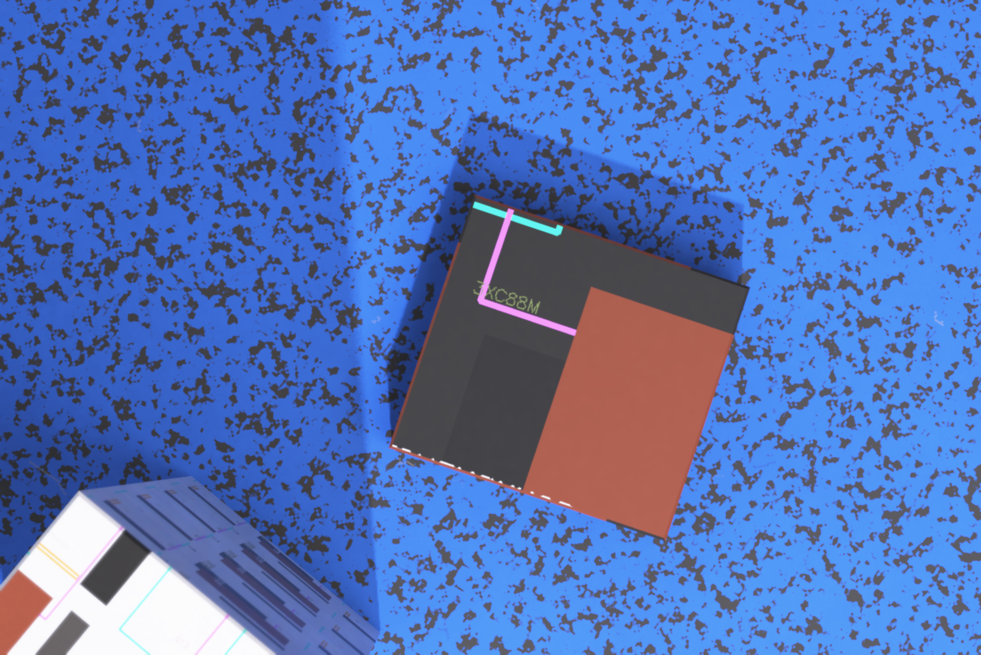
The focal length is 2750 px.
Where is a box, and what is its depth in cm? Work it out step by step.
Pixel: (569, 367)
Edges: (432, 321), (708, 414)
Size in pixels = sqrt((708 - 432)^2 + (414 - 321)^2) = 291 px
Real size: about 8.0 cm
Depth = focal length * real size / size in pixels = 2750 * 8.0 / 291 = 75.6 cm
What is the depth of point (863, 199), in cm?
78.6
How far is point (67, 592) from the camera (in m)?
0.564
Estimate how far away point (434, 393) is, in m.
0.756
